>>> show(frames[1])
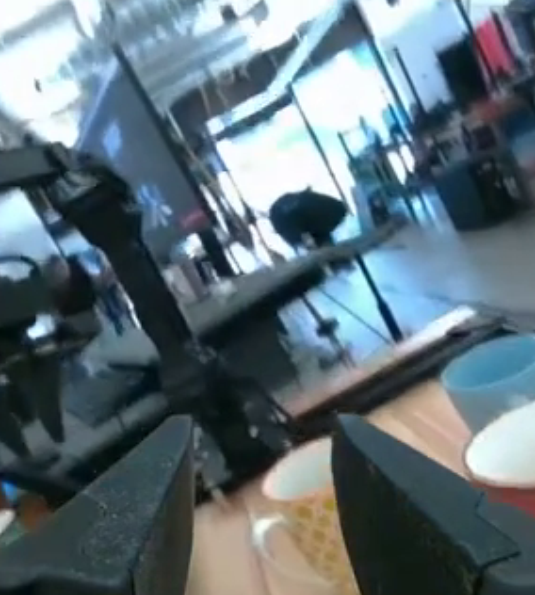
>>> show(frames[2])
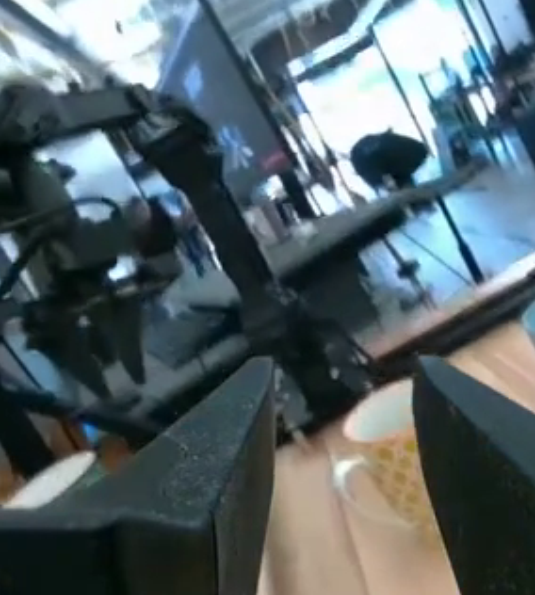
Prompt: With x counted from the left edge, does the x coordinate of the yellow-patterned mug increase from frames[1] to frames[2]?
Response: yes

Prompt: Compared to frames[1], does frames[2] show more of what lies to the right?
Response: no

